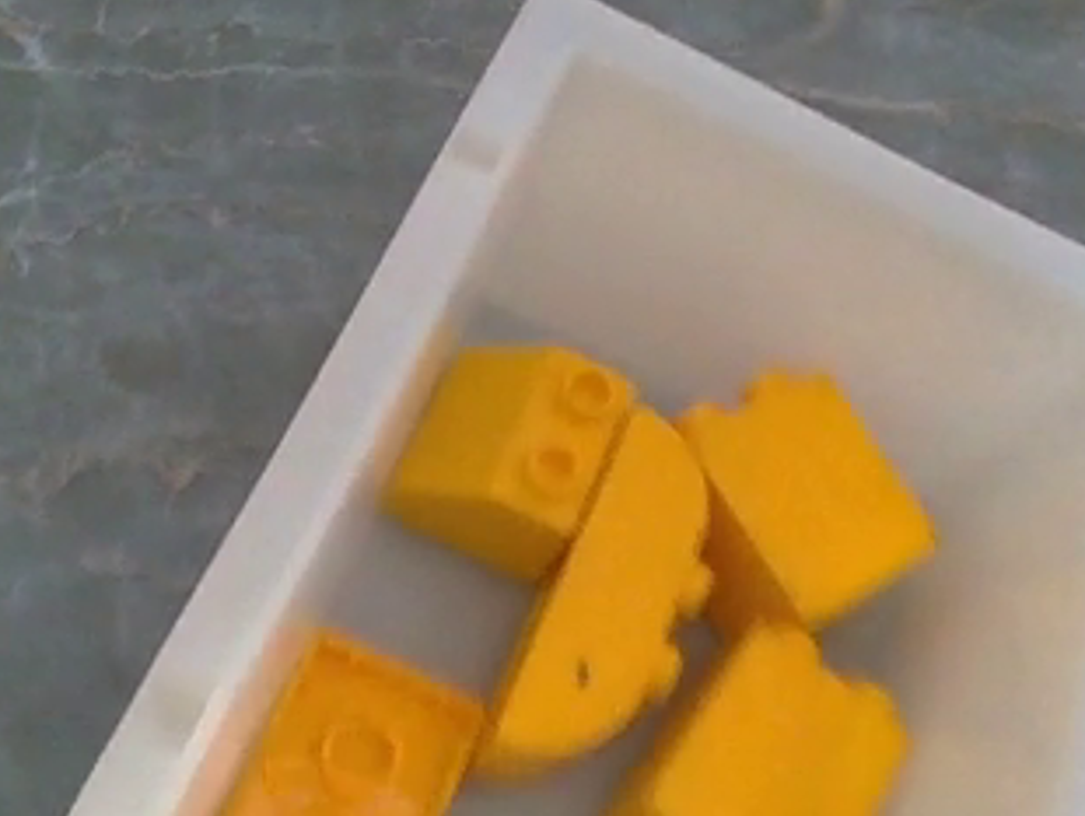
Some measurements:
**Question:** If the image is covered over from the bottom upward, is the small yellow lego at (747, 810) hidden before the curved yellow lego at (593, 656)?
**Answer:** Yes.

**Question:** Which way should the camera pan to bring the small yellow lego at (747, 810) to the middle of the frame: left or right?
**Answer:** Right.

**Question:** A scanner reads this picture one horizontal line at a time, beginning with the bottom line. Which of the small yellow lego at (747, 810) or the curved yellow lego at (593, 656) does it reach first?
**Answer:** The small yellow lego.

**Question:** Suppose two copies of the small yellow lego at (747, 810) slid sideways at the same speed in opposite directions. Which way, right or left, is the one that exits the photo last going?
**Answer:** Left.

